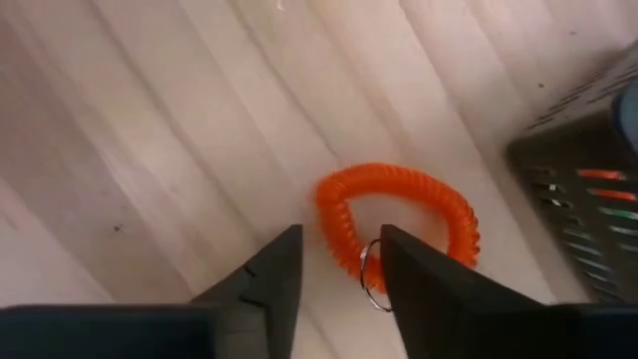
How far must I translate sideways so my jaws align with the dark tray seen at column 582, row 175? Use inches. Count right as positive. 2.7
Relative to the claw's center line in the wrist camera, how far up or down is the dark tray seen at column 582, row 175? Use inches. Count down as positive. -1.0
